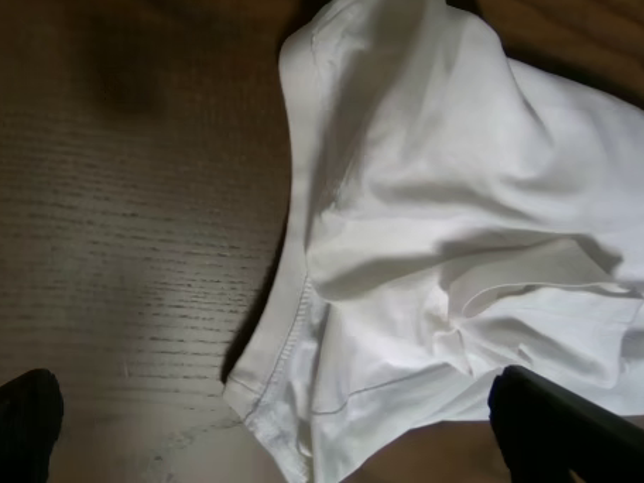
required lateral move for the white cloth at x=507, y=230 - right
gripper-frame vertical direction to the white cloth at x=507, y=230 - down
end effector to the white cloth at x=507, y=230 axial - 0.125 metres
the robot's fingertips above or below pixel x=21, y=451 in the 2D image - above
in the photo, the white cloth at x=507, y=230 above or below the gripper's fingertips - above
